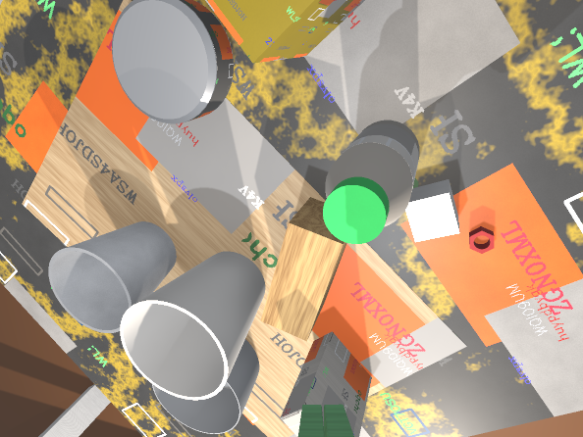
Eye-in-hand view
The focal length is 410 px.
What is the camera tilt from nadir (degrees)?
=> around 30 deg
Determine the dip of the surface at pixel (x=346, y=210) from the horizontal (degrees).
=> around 0 deg
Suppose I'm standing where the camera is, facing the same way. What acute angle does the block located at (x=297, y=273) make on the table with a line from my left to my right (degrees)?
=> around 75 deg
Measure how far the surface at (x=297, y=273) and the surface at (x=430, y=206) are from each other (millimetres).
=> around 104 millimeters
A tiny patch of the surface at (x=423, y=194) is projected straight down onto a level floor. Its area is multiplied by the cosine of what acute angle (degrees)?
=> around 89 deg
